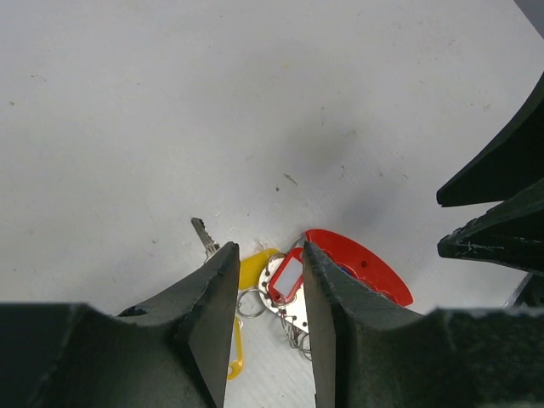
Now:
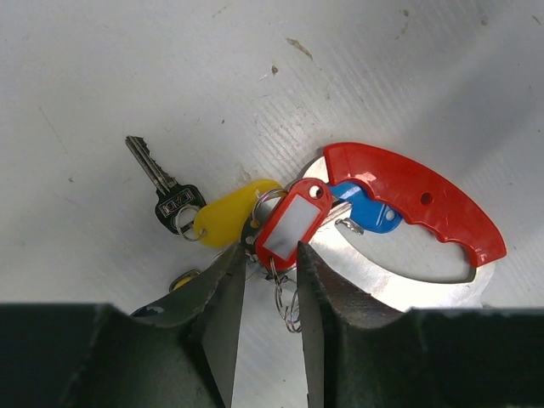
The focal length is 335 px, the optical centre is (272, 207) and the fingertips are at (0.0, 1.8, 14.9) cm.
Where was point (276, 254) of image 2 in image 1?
[281, 293]
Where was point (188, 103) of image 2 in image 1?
[229, 203]
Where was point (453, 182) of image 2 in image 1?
[377, 255]
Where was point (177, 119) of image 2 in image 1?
[222, 211]
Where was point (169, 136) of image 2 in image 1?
[217, 220]
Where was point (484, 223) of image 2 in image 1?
[398, 282]
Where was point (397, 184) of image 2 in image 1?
[347, 254]
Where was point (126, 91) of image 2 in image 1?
[195, 193]
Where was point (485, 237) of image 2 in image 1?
[400, 290]
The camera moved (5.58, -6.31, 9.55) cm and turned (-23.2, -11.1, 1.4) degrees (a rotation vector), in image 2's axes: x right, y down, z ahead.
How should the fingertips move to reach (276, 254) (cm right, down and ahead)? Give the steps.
In image 1: (281, 293)
Lens distortion: small
Without the rotation = (281, 293) rotated by (23.2, 11.1, -1.4) degrees = (348, 154)
Disparity in y = 154 - 254 = -100 px
Pixels from centre = 154 - 207 = -53 px
Depth = (focal length * move down - pixels from centre * move ahead) / disparity = (335 * (-6.31) - (-53) * 9.55) / (-100) = (-2113.85 - (-506.15)) / (-100) = -1607.7 / (-100) = 16.1 cm
Right of the camera = (x - centre x) * depth / focal length = (276 - 272) * 16.1 / 335 = 0.2 cm
Down from the camera = (y - centre y) * depth / focal length = (254 - 207) * 16.1 / 335 = 2.3 cm
Offset = (right, down, depth) - fingertips = (0.2, 2.3, 16.1) - (0.0, 1.8, 14.9) = (0.2, 0.5, 1.2) cm
Between the fingers? maybe
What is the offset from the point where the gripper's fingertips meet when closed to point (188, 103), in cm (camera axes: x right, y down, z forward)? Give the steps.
In image 1: (229, 203)
Lens distortion: small
Without the rotation = (229, 203) rotated by (23.2, 11.1, -1.4) degrees = (292, 59)
Disparity in x = 292 - 188 = 104 px
Pixels from centre = 292 - 272 = 20 px
Depth = (focal length * move right - pixels from centre * move ahead) / disparity = (335 * 5.58 - 20 * 9.55) / 104 = (1869.3 - 191) / 104 = 1678.3 / 104 = 16.1 cm
Right of the camera = (x - centre x) * depth / focal length = (188 - 272) * 16.1 / 335 = -4.0 cm
Down from the camera = (y - centre y) * depth / focal length = (103 - 207) * 16.1 / 335 = -5.0 cm
Offset = (right, down, depth) - fingertips = (-4.0, -5.0, 16.1) - (0.0, 1.8, 14.9) = (-4.0, -6.8, 1.2) cm
Between the fingers? no
